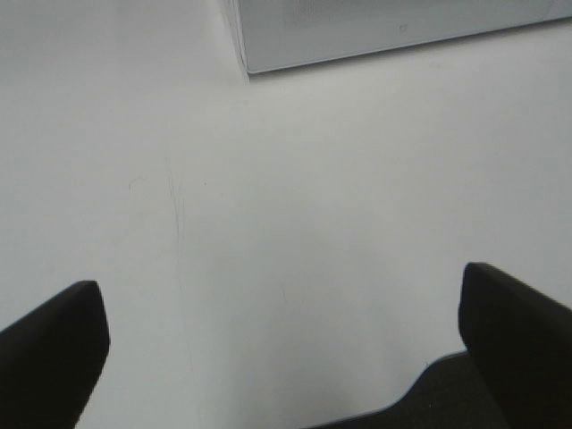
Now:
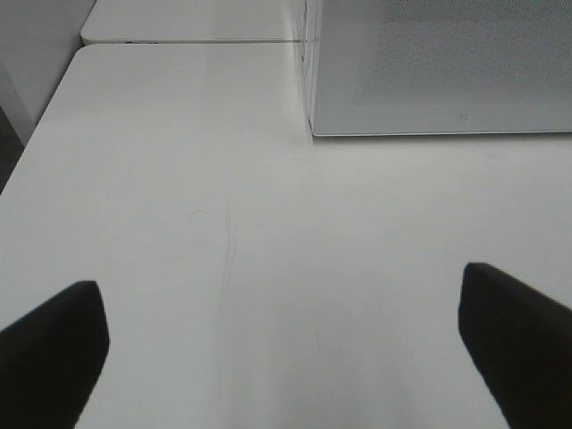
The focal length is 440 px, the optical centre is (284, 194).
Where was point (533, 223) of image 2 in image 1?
[484, 132]
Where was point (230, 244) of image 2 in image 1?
[177, 210]
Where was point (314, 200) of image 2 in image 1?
[260, 146]
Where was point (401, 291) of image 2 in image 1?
[362, 227]
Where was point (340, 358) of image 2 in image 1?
[310, 308]
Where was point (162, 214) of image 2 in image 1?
[96, 190]
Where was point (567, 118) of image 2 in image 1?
[510, 13]
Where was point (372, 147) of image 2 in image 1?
[313, 76]
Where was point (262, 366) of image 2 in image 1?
[232, 332]
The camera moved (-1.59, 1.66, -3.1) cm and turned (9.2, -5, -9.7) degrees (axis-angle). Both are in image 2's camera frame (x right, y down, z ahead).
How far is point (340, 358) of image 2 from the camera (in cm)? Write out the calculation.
In image 1: (310, 308)
Lens distortion: small
Corrected for the turn = (310, 308) rotated by (-9.2, 5, 9.7) degrees = (324, 395)
Disparity in y = 395 - 358 = 37 px
Pixels from centre = 395 - 194 = 201 px
Depth = (focal length × move down - pixels from centre × move ahead) / disparity = (440 × 1.66 - 201 × (-3.1)) / 37 = (730.4 - (-623.1)) / 37 = 1353.5 / 37 = 36.6 cm
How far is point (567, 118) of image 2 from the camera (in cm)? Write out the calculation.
In image 1: (510, 13)
Lens distortion: small
Corrected for the turn = (510, 13) rotated by (-9.2, 5, 9.7) degrees = (571, 127)
Disparity in y = 127 - 118 = 9 px, too small to triangulate
Depth ≈ 53.0 cm
